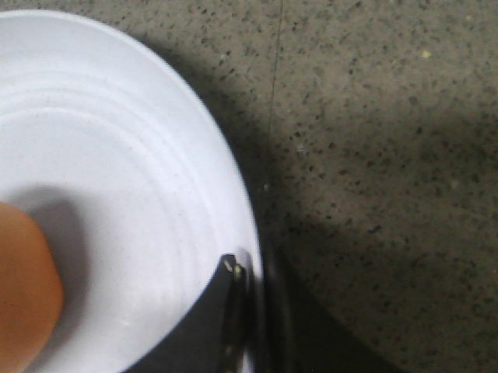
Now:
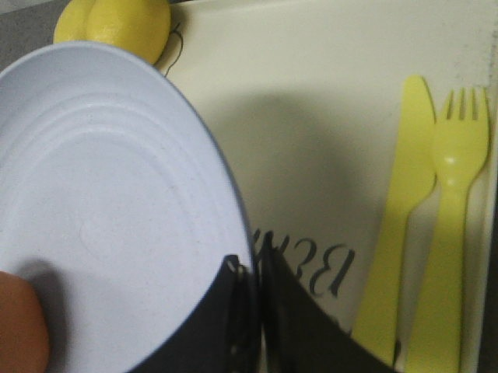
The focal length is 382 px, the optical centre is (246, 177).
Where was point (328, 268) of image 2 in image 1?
out of view
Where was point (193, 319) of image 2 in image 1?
on the gripper
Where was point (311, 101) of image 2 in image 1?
out of view
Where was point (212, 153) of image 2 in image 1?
moved
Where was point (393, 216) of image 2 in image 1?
out of view
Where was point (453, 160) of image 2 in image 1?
out of view
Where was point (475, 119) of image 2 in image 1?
out of view
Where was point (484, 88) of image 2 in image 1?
out of view
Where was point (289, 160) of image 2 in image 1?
out of view
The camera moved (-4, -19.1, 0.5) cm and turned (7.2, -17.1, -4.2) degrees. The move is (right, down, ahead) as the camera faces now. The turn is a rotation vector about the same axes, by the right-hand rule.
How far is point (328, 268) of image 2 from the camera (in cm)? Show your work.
In image 1: out of view, so can't triangulate
Depth by eye: about 21.5 cm
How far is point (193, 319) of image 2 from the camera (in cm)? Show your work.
In image 1: it moves with the camera, so can't triangulate
Depth by eye: about 7.9 cm
